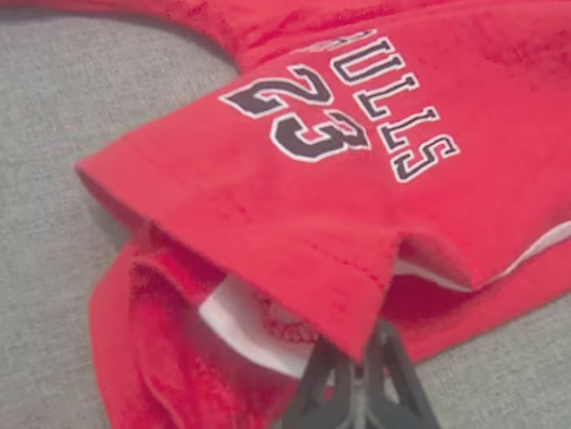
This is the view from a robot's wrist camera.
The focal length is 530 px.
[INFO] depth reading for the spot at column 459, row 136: 0.16 m
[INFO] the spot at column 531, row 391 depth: 0.13 m
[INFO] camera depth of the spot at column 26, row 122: 0.17 m
